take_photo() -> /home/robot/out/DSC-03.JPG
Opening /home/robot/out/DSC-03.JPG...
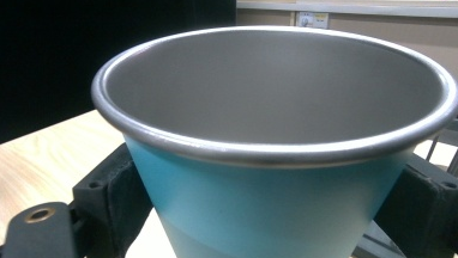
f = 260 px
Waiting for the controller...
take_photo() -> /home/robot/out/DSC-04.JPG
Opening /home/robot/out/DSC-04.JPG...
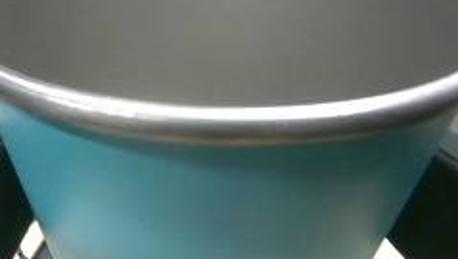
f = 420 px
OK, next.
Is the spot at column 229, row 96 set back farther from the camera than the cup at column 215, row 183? yes
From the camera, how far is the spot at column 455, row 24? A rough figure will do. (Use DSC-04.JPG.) about 8 cm
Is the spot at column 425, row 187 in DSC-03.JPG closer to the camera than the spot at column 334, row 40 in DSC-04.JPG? yes
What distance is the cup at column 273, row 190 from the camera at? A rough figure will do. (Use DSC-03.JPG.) about 5 cm
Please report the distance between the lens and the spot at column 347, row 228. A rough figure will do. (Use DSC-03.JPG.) about 6 cm
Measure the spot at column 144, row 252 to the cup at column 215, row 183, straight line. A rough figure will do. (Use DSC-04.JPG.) about 2 cm
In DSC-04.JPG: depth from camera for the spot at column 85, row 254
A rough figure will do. about 6 cm
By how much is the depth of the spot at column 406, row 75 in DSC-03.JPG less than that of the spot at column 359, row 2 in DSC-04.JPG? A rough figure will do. 2 cm
